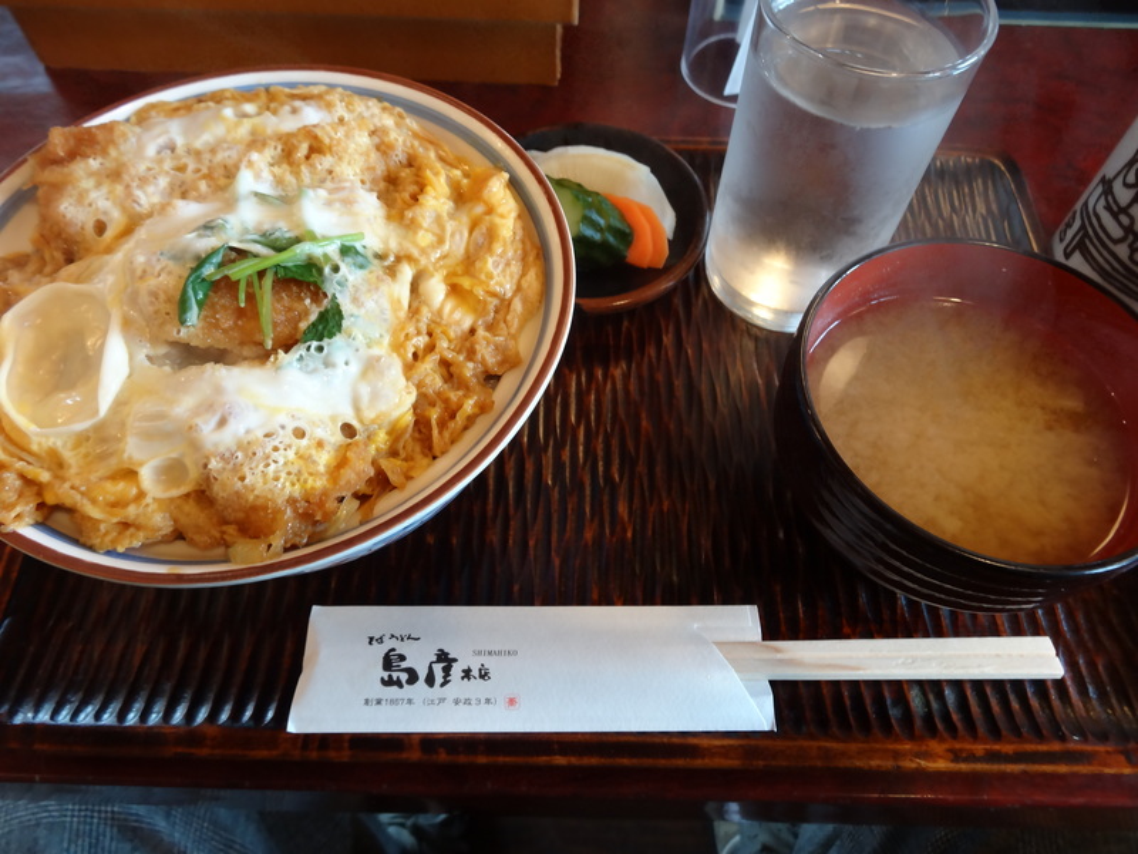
The z-distance from the camera to the miso soup is twenty-six centimetres.
The z-distance from the camera to the point at column 509, row 668 is twenty-five centimetres.
The z-distance from the camera to the chopsticks is twenty-five centimetres.
The z-distance from the camera to the point at column 1019, row 195 is thirty-six centimetres.
The z-distance from the camera to the point at column 141, row 182 is twenty-six centimetres.
The z-distance from the camera to the point at column 359, row 258 is twenty-five centimetres.
The Euclidean distance from the miso soup located at column 975, row 429 to the chopsticks located at column 895, row 659 measures seven centimetres.
The estimated distance from the point at column 1019, row 195 to the point at column 509, row 668 is twenty-six centimetres.
